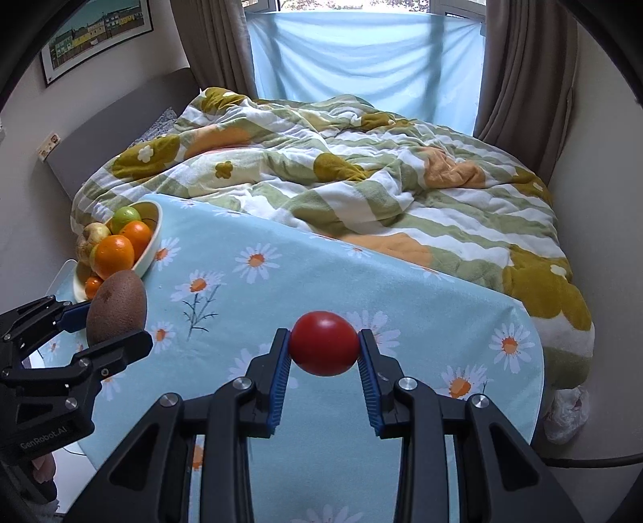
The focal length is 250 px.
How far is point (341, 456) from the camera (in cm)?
15.6
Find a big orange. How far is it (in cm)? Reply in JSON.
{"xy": [135, 231], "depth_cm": 25.8}
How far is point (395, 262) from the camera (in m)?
0.264
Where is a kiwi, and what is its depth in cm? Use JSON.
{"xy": [119, 304], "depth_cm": 10.7}
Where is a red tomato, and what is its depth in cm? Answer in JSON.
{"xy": [324, 344], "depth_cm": 10.5}
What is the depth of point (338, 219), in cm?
50.0
